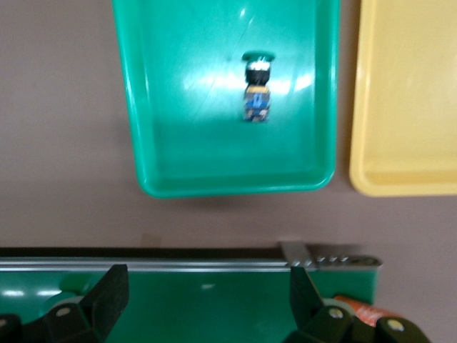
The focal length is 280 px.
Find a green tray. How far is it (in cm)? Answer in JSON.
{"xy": [165, 171], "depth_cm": 37.5}
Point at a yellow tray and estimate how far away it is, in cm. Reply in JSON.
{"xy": [407, 171], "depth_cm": 37.1}
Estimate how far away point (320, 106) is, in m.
0.345
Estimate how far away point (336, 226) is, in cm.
39.1
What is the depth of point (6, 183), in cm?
38.3
